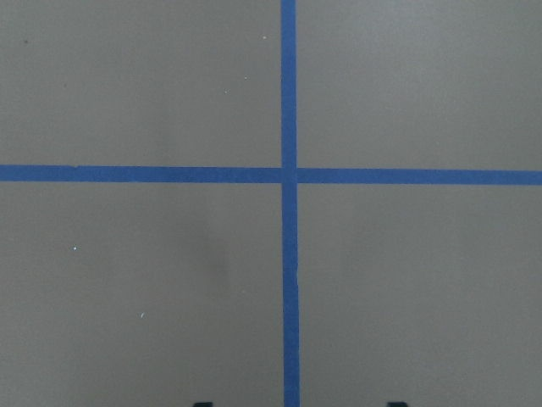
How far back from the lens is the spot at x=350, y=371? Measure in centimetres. 25.0 centimetres
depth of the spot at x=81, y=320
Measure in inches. 9.3 inches
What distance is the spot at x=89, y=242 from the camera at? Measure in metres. 0.238 metres
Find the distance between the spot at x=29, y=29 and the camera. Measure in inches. 9.5 inches
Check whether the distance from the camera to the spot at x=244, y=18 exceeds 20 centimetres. Yes
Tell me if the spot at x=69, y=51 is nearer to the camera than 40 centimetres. Yes
